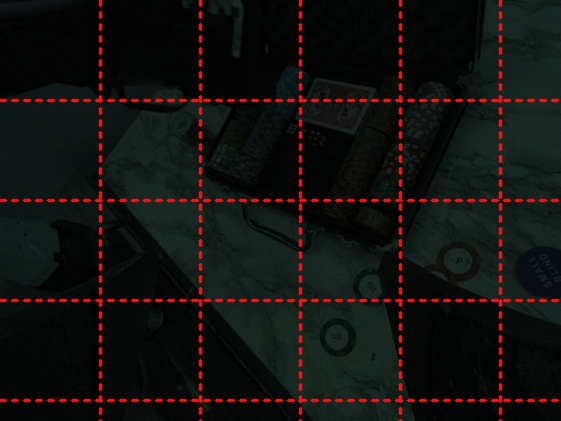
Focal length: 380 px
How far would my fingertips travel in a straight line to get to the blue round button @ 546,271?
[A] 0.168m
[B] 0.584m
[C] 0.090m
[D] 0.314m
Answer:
[D] 0.314m
